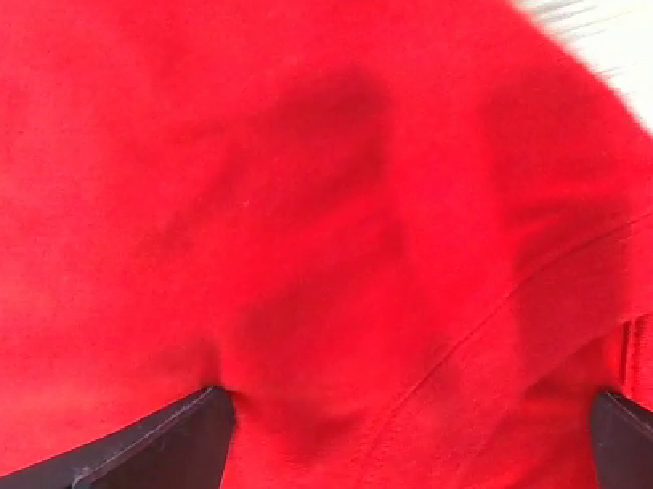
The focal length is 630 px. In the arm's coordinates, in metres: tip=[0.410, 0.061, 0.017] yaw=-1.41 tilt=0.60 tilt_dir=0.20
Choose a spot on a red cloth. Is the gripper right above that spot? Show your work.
Red cloth: at (310, 181)
Spot straight below the gripper: (406, 410)
Gap right in the picture ≈ -0.021 m
Gap up in the picture ≈ 0.053 m
Picture right, in the arm's axes = (cos(yaw), sin(yaw)) = (cos(-1.41), sin(-1.41)) = (0.160, -0.987)
Picture up, in the arm's axes = (-sin(yaw), cos(yaw)) = (0.987, 0.160)
Move = gap right × picture right + gap up × picture up = -0.021 × (0.160, -0.987) + 0.053 × (0.987, 0.160) = (0.049, 0.029) m
New position = tip + move = (0.410, 0.061) + (0.049, 0.029) = (0.459, 0.090) m
Distance to move = √(0.049² + 0.029²) = 0.057 m
Lined up (within 0.02 m)? 0.057 ≥ 0.02, so no
